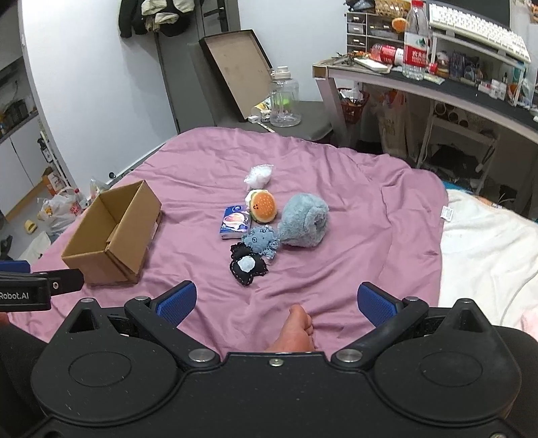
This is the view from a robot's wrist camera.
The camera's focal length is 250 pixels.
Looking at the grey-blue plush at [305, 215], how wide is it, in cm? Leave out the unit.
8.2

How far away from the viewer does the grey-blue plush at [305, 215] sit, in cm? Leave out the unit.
39.5

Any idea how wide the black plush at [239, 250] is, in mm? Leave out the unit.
51

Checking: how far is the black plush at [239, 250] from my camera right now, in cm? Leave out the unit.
40.7

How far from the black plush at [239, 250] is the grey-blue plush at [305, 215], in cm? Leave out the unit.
12.0

